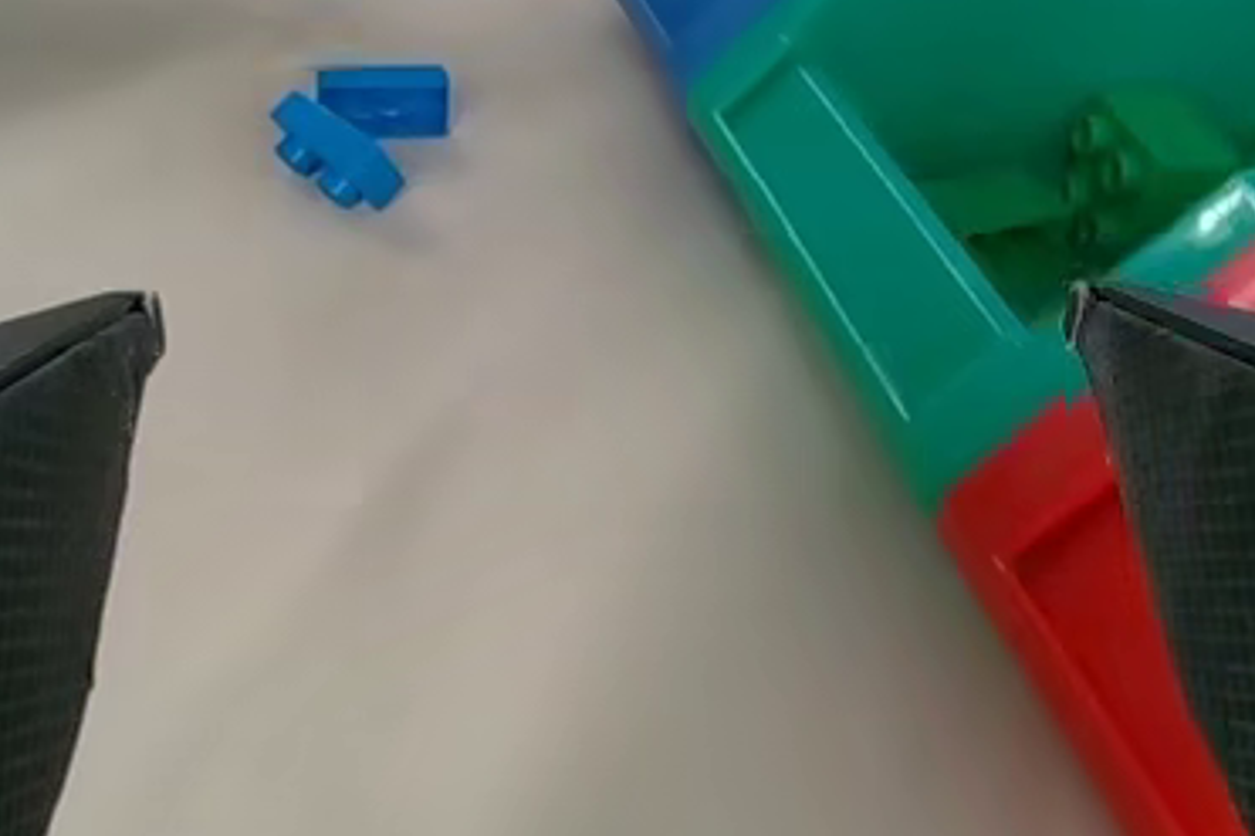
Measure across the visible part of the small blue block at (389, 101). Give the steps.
Actual span: about 3.0 cm
Edges: (319, 101), (448, 101)
Apparent span = 448 - 319 = 129 px
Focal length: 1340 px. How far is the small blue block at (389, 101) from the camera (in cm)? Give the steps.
Distance = focal length * actual span / apparent span = 1340 * 3.0 / 129 = 31.2 cm
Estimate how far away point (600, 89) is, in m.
0.344
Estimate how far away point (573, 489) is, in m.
0.229
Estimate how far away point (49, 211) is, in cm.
28.2
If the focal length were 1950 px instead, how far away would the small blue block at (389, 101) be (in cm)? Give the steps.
Distance = focal length * actual span / apparent span = 1950 * 3.0 / 129 = 45.3 cm
